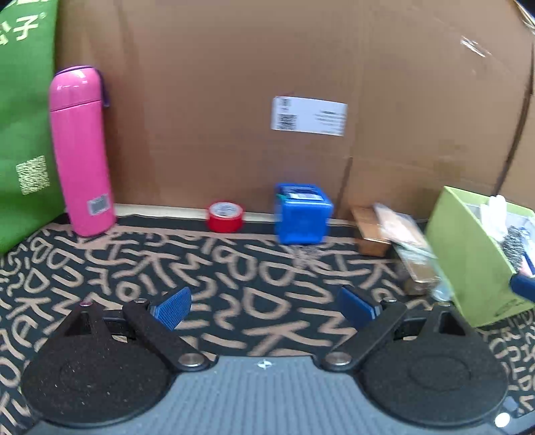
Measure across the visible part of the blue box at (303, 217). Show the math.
Actual size ≈ 7.0 cm
Edge pixels: (302, 243), (305, 185)
Size in pixels = √((305 − 302)² + (243 − 185)²) = 58 px
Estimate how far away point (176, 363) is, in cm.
5.7
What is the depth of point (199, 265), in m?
0.247
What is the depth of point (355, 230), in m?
0.311
